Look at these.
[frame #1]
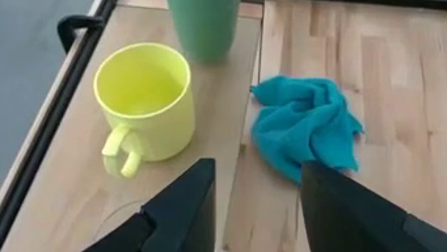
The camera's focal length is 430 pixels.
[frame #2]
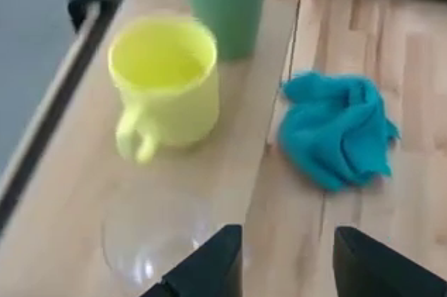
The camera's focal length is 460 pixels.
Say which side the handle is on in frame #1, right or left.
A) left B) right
A
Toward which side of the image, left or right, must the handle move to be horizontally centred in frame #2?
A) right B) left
A
